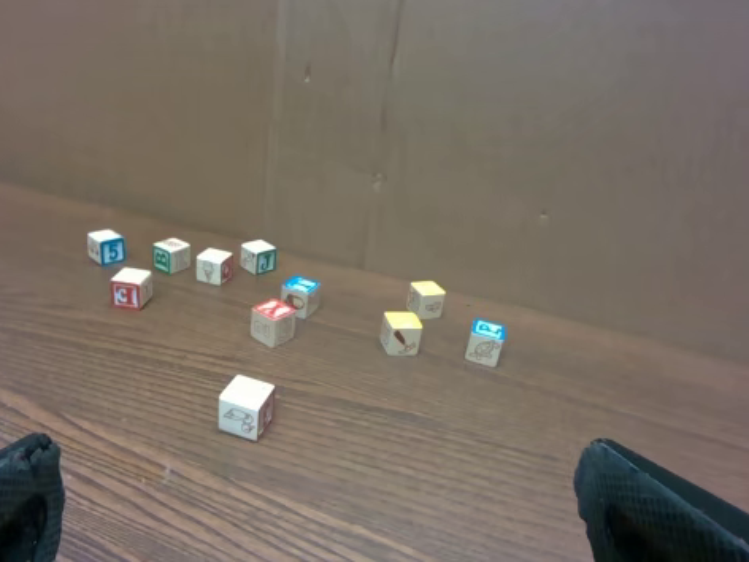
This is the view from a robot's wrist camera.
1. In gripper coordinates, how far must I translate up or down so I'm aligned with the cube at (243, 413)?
down by 0.164 meters
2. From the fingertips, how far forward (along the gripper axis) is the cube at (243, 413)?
0.211 meters
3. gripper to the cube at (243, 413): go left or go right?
left
